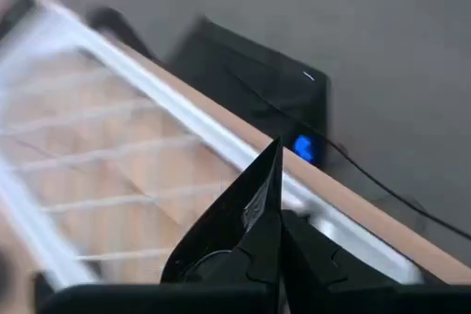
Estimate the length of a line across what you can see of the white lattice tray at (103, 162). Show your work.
Real span ≈ 14.2 cm
Edge pixels: (18, 234), (146, 71)
Span in the image = sqrt((146 - 18)^2 + (234 - 71)^2) = 207 px
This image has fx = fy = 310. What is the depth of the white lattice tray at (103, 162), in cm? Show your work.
Depth = focal length * real span / span in the image = 310 * 14.2 / 207 = 21.3 cm
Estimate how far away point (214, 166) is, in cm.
19.4
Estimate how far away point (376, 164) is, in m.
1.102
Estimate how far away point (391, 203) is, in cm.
106.2
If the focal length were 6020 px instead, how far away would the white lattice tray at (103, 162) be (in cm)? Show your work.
Depth = focal length * real span / span in the image = 6020 * 14.2 / 207 = 413.0 cm
